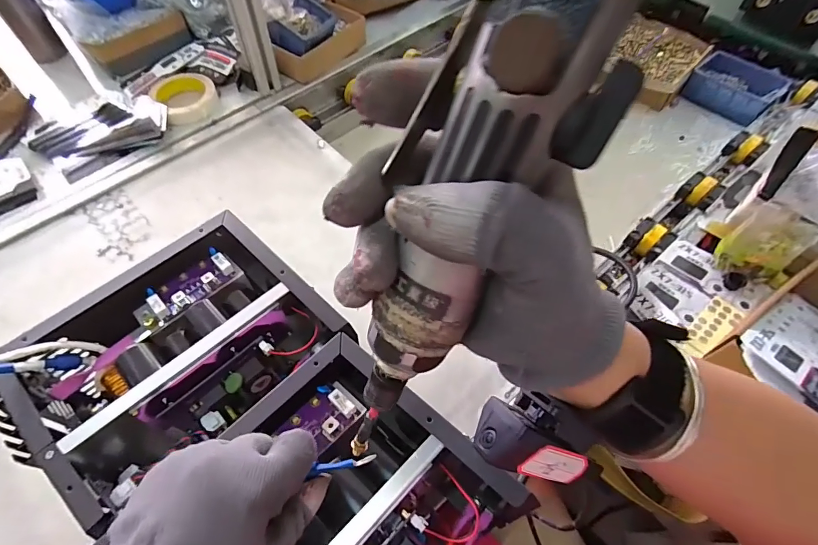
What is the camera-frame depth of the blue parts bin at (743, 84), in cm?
79.8
